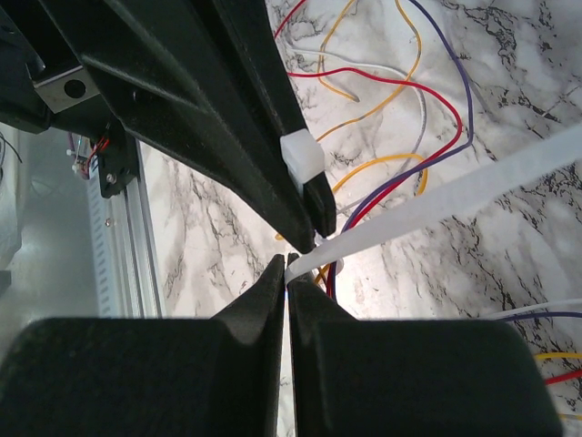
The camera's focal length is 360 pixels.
(1) Say the depth of the surface at (189, 320). (in metres)
Solution: The depth is 0.034 m.
(2) I'm wondering how far the surface at (189, 320) is from the surface at (337, 107). (in metres)
Solution: About 0.218 m apart.
(3) Let me check the distance from the surface at (278, 167) to the surface at (471, 231). (in metres)
Solution: 0.134 m or so.
(4) Need the closer of the surface at (278, 167) and the surface at (460, 30) to the camera.
Solution: That's the surface at (278, 167).
(5) How far is the surface at (476, 232) from where the picture was taken (metres)?
Solution: Somewhere near 0.173 m.
(6) Give me the difference in range between the surface at (337, 107) and the surface at (471, 231), the first being farther. (in metres)
Solution: Around 0.057 m deeper.
(7) Tell me how far into the scene the surface at (397, 30) sits, measured from the camera. (in metres)
Solution: I'd estimate 0.213 m.
